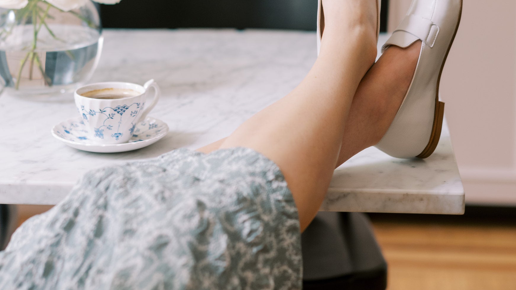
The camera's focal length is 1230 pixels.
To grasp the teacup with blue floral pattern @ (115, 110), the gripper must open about 0.1 meters.
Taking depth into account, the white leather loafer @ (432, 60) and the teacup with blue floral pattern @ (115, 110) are 0.4 meters apart.
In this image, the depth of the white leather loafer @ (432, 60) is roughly 1.6 meters.
